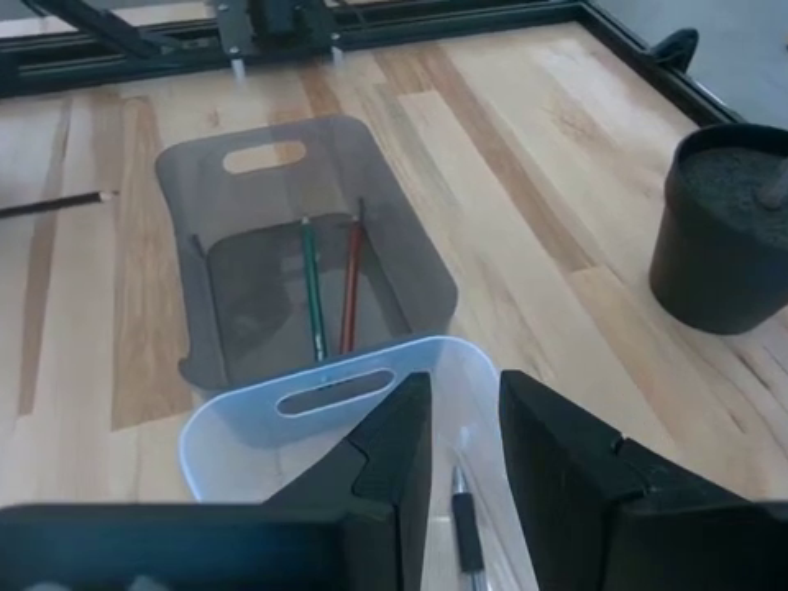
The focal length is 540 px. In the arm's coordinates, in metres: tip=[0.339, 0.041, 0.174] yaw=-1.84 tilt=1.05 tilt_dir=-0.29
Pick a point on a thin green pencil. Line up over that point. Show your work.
Thin green pencil: pixel (306, 224)
Where the gripper would land: (419, 587)
Gap right in the image ~ -0.088 m
Gap up in the image ~ 0.251 m
Image right, in the arm's axes = (cos(yaw), sin(yaw)) = (cos(-1.84), sin(-1.84)) = (-0.266, -0.964)
Image up, in the arm's axes = (-sin(yaw), cos(yaw)) = (0.964, -0.266)
Move = gap right * image right + gap up * image up = -0.088 * (-0.266, -0.964) + 0.251 * (0.964, -0.266) = (0.265, 0.018) m
Goal = tip + move = (0.339, 0.041) + (0.265, 0.018) = (0.604, 0.059) m
Length of the move = sqrt(0.265**2 + 0.018**2) = 0.266 m
Lined up before the move (within 0.02 m)? 0.266 >= 0.02, so no
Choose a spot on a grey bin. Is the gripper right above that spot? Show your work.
Grey bin: pixel (237, 210)
Where the gripper would land: (419, 587)
Gap right in the image ~ -0.137 m
Gap up in the image ~ 0.243 m
Image right, in the arm's axes = (cos(yaw), sin(yaw)) = (cos(-1.84), sin(-1.84)) = (-0.266, -0.964)
Image up, in the arm's axes = (-sin(yaw), cos(yaw)) = (0.964, -0.266)
Move = gap right * image right + gap up * image up = -0.137 * (-0.266, -0.964) + 0.243 * (0.964, -0.266) = (0.271, 0.067) m
Goal = tip + move = (0.339, 0.041) + (0.271, 0.067) = (0.610, 0.108) m
Length of the move = sqrt(0.271**2 + 0.067**2) = 0.279 m
Lined up (within 0.02 m)? 0.279 >= 0.02, so no
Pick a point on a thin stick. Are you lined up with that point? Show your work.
Thin stick: pixel (772, 194)
Where the gripper would land: (419, 587)
Gap right in the image ~ 0.204 m
Gap up in the image ~ 0.192 m
Image right, in the arm's axes = (cos(yaw), sin(yaw)) = (cos(-1.84), sin(-1.84)) = (-0.266, -0.964)
Image up, in the arm's axes = (-sin(yaw), cos(yaw)) = (0.964, -0.266)
Move = gap right * image right + gap up * image up = 0.204 * (-0.266, -0.964) + 0.192 * (0.964, -0.266) = (0.131, -0.248) m
Goal = tip + move = (0.339, 0.041) + (0.131, -0.248) = (0.470, -0.207) m
Length of the move = sqrt(0.131**2 + (-0.248)**2) = 0.280 m
Lined up (within 0.02 m)? 0.280 >= 0.02, so no
